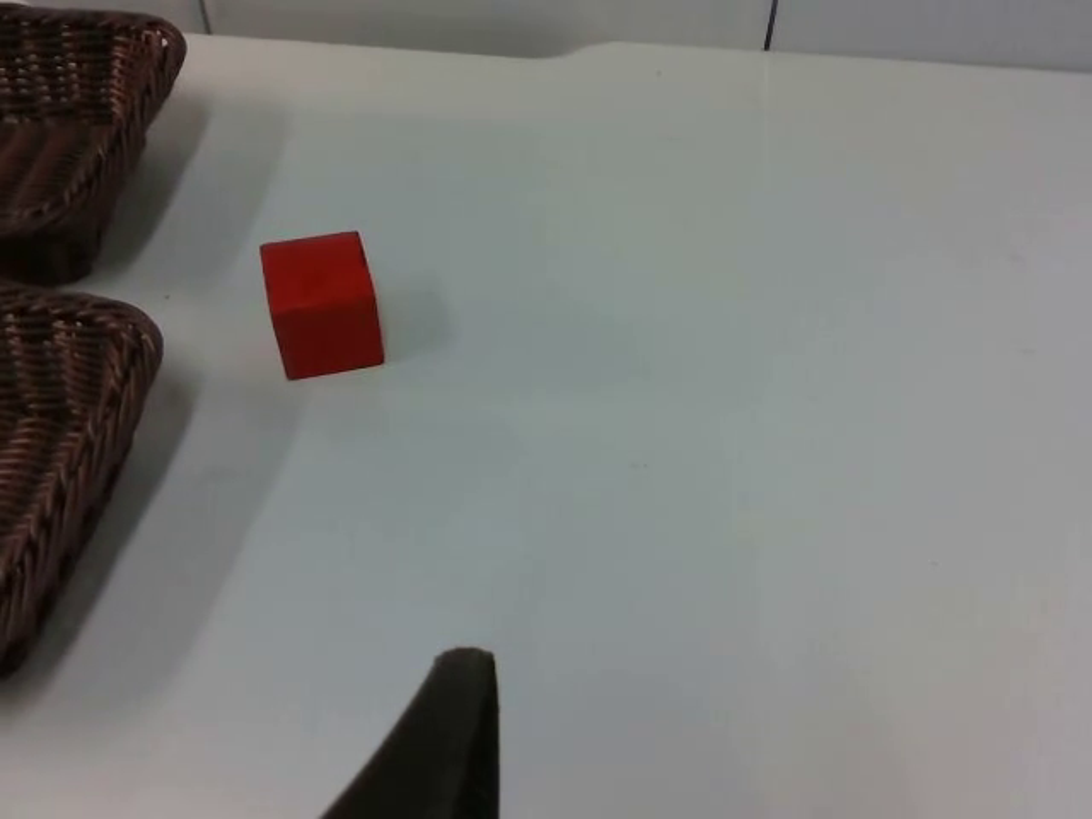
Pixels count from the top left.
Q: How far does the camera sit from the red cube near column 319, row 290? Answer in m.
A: 0.490 metres
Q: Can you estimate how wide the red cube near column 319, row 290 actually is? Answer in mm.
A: 48 millimetres
